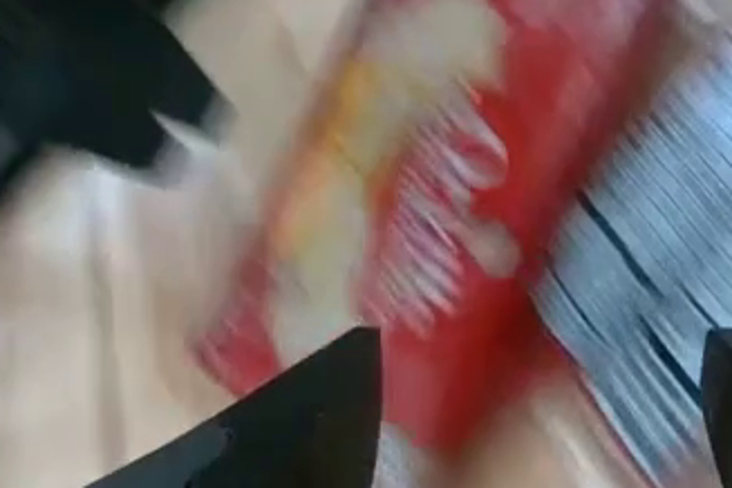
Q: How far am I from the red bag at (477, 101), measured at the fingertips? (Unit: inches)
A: 4.4 inches
